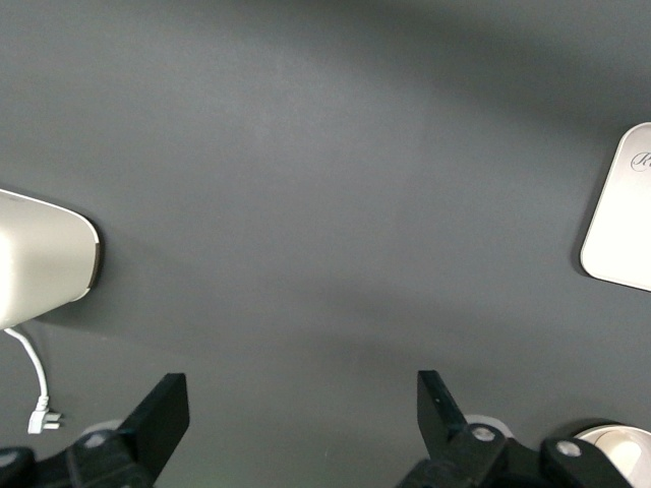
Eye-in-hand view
Query: Taking depth into account, what's the distance between the point at (510,192) and the point at (467,297)? Give it in cm. Roughly is fine. Digits only.
Result: 16
Query: Taking depth into account, what's the distance between the point at (275,312) and the point at (593,16)? Give it in cm. Roughly is fine. Digits only.
Result: 59
Query: Taking depth into account, what's the distance between the point at (31,57) and the point at (243,416)? Give it in cm. Roughly is fine. Digits only.
Result: 59
Query: How far is the point at (593,16) from where the picture was taken? Give it in cm. Roughly is fine. Digits only.
Result: 51
Query: Estimate the camera's range to the point at (430,258). Give it in cm. Roughly is fine. Digits only.
Result: 57
Query: Tell me the distance from the viewpoint to the point at (31,57). Give it in cm. Roughly is fine. Digits only.
Result: 53
Query: what is distance of the point at (275,312) to the camera
Give it in cm. Roughly is fine. Digits only.
Result: 59
